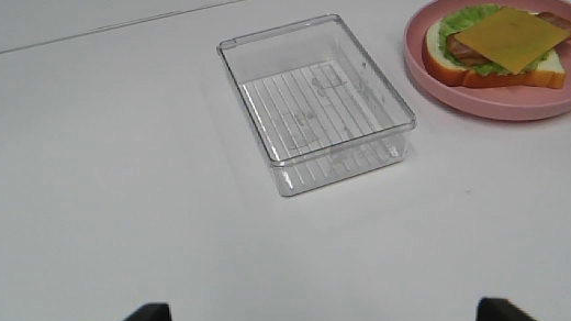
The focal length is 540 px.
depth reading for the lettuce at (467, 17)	0.595 metres.
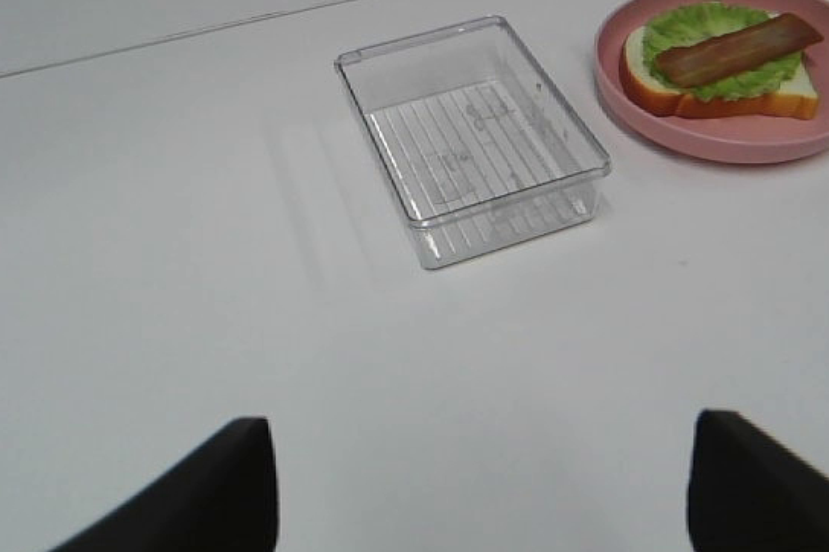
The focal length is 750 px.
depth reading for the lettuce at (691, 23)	0.591 metres.
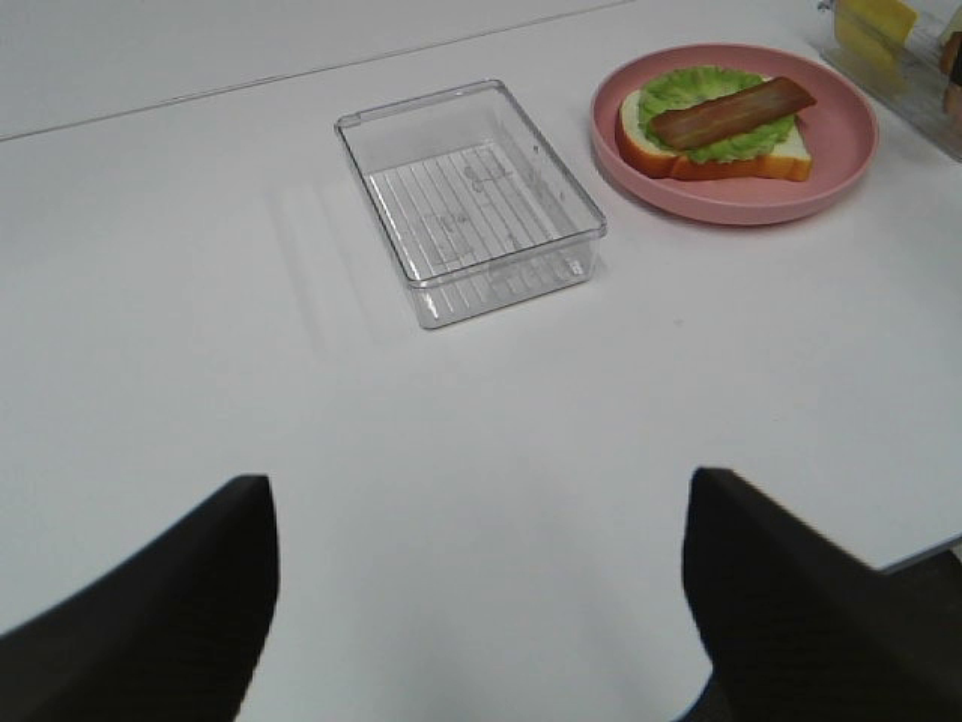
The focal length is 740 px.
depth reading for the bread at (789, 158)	0.538 metres.
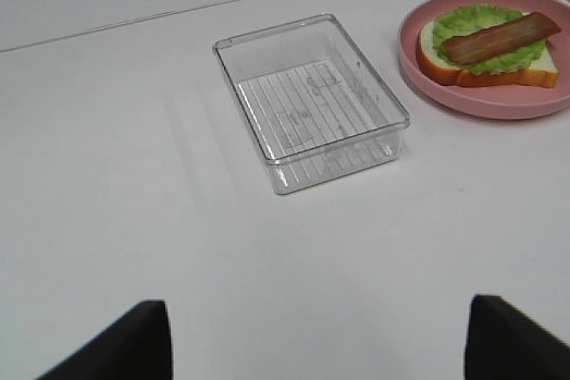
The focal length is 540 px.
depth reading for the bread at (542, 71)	0.539 metres.
